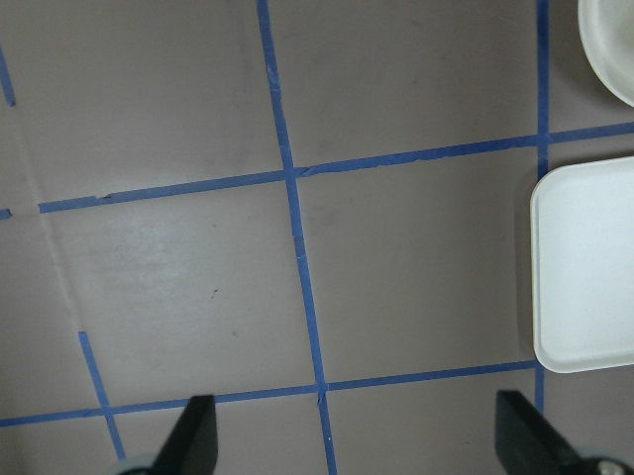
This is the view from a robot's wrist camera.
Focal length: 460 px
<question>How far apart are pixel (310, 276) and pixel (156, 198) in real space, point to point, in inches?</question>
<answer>They're about 6.7 inches apart.</answer>
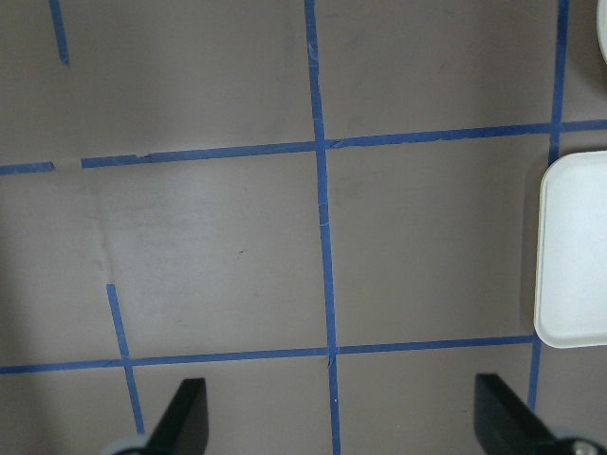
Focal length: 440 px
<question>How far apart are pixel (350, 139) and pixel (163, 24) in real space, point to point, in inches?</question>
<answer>They're about 8.3 inches apart.</answer>
